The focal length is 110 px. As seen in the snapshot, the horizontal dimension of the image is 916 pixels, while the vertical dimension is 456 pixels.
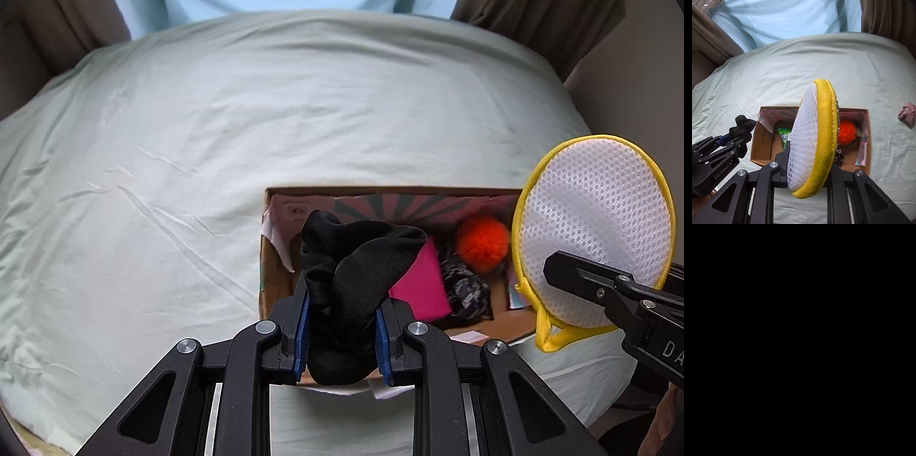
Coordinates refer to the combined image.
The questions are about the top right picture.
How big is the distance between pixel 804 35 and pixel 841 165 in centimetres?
95.3

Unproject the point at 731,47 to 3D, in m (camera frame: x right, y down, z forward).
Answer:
(-0.685, -0.644, 0.696)

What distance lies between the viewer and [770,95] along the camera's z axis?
446mm

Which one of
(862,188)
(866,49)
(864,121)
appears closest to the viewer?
(862,188)

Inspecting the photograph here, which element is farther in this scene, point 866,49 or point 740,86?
point 740,86

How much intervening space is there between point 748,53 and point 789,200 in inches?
38.44

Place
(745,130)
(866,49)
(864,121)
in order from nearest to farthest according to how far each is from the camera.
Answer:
(745,130)
(864,121)
(866,49)

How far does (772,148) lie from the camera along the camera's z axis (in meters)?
0.344

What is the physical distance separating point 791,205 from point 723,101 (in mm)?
694

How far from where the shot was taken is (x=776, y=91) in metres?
0.446

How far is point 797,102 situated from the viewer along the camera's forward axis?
0.397 meters

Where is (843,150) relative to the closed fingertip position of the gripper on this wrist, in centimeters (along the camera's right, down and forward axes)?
(12.1, 6.8, 15.7)

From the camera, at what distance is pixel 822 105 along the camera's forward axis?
61 mm

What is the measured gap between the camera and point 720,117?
0.498 metres

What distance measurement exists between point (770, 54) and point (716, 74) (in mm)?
631

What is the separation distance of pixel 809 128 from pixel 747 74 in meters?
0.667

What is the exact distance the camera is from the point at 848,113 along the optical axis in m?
0.257

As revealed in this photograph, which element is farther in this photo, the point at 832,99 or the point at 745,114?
the point at 745,114

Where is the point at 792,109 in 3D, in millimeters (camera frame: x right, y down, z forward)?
(-33, -7, 293)

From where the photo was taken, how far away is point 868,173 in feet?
0.553

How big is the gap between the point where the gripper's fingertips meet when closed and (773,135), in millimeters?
257

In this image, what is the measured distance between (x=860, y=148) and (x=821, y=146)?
0.267 m

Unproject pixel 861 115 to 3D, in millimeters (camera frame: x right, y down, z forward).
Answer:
(155, 8, 256)

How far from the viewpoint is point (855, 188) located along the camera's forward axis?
0.182 feet

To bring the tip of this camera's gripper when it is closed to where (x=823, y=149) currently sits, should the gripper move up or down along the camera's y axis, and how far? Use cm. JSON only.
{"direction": "up", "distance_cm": 2.4}

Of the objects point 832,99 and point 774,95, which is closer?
point 832,99

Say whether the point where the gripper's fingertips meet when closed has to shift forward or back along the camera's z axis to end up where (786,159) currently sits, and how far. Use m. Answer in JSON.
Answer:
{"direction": "back", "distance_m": 0.037}
